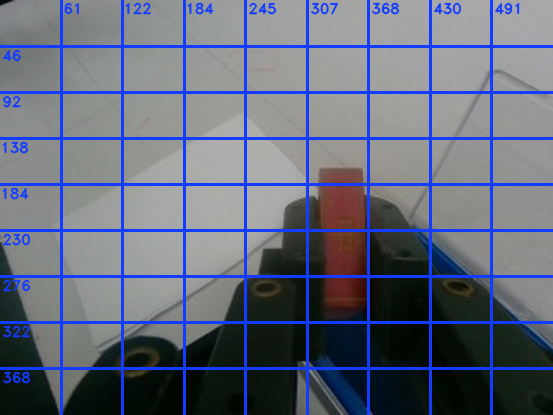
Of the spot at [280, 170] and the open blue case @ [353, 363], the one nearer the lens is the open blue case @ [353, 363].
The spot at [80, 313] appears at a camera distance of 22 cm.
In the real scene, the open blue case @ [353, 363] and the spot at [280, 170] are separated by 13 cm, point to point.
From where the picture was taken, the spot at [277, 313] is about 6 cm away.
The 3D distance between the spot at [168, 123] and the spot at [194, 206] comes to 8 cm.
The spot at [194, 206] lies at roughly 24 cm from the camera.
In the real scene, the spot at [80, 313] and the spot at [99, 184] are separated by 9 cm, point to point.
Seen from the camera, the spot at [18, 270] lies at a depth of 24 cm.
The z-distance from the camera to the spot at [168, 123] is 29 cm.
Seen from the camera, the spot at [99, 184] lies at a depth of 27 cm.
